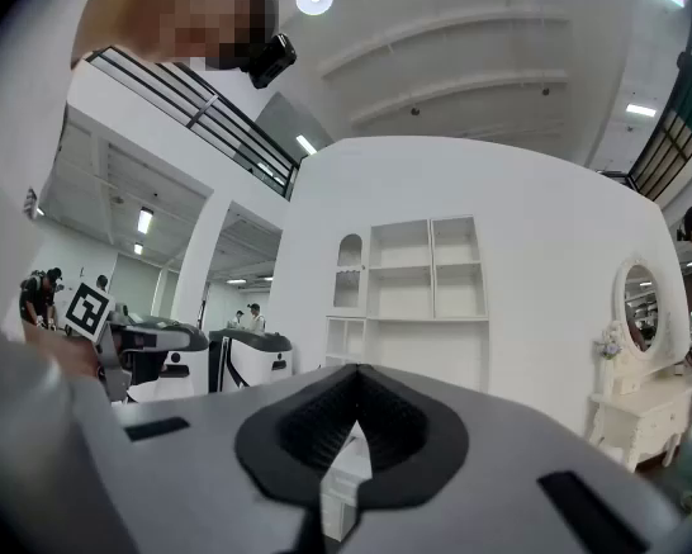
Query: Give me the difference in range between point (317, 212) and point (401, 336), the first being farther. A rough figure will do. Don't use digits.
Result: Eighty-four centimetres
Query: Give me the difference in range between point (325, 237) and point (445, 246), the first being farther. A rough figure will do. Don't use digits.
Result: Sixty-five centimetres
Query: Which one is closer to the lens, point (368, 342) or point (265, 345), in this image?
Result: Point (368, 342)
Query: what is distance of point (464, 203) to the camera
A rough figure will do. Don't use digits.
Result: One hundred twenty-six centimetres
Query: So how far is point (464, 203) from point (325, 237)? A rough figure will do. Don't use digits.
Result: One hundred thirty-two centimetres
